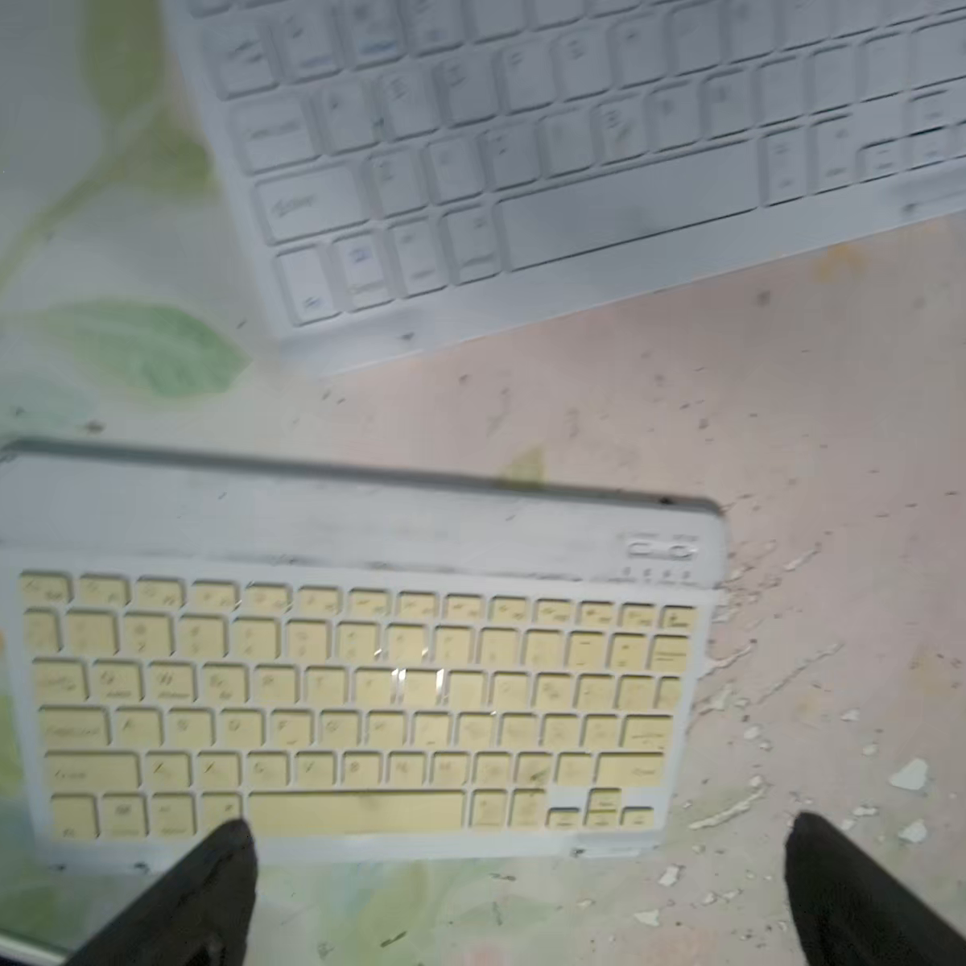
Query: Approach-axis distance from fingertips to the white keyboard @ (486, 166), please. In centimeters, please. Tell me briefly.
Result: Something like 12.4 cm.
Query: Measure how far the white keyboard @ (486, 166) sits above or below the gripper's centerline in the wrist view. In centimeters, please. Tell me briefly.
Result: A correction of 10.2 cm up.
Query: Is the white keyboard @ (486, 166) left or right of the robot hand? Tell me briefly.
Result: left
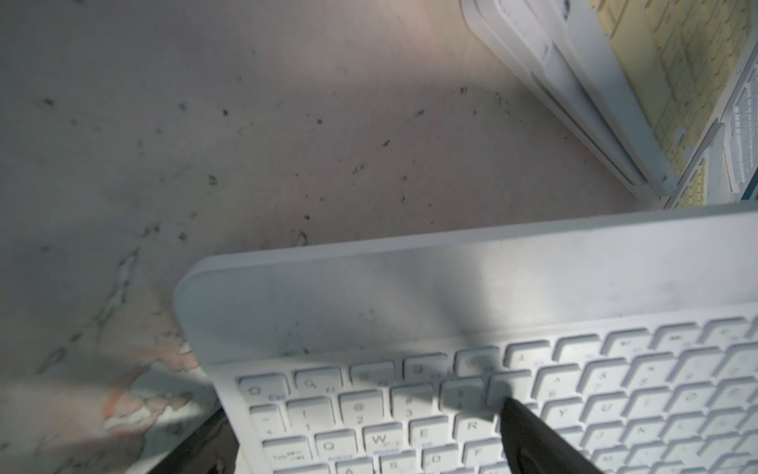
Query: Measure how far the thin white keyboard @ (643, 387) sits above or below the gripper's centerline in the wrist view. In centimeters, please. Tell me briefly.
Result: A correction of 1.0 cm up.
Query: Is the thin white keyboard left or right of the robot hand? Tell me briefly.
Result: right
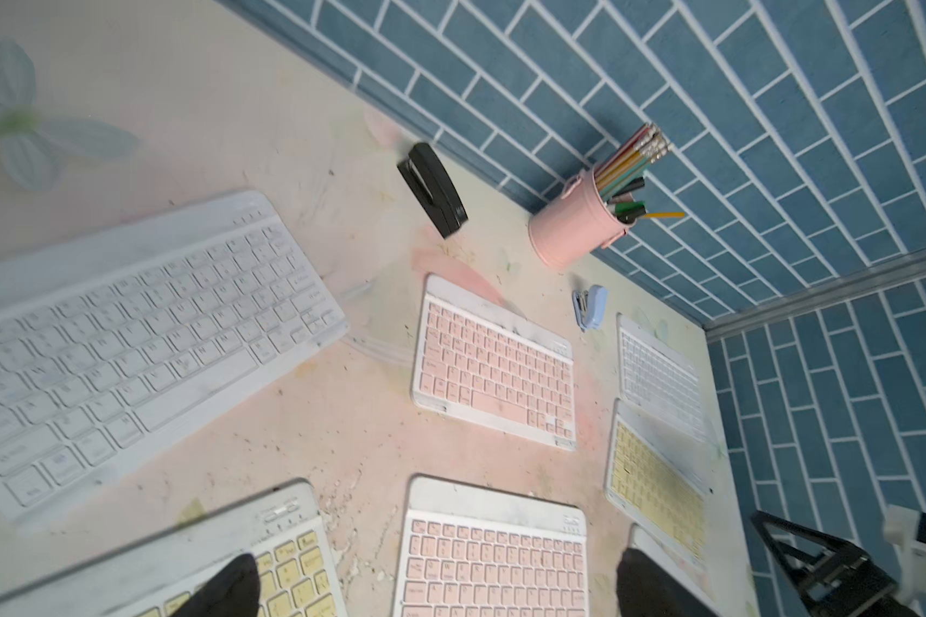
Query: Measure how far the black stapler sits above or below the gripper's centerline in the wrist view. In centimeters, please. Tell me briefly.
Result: A correction of 6.2 cm up.
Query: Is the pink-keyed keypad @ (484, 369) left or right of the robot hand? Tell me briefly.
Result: right
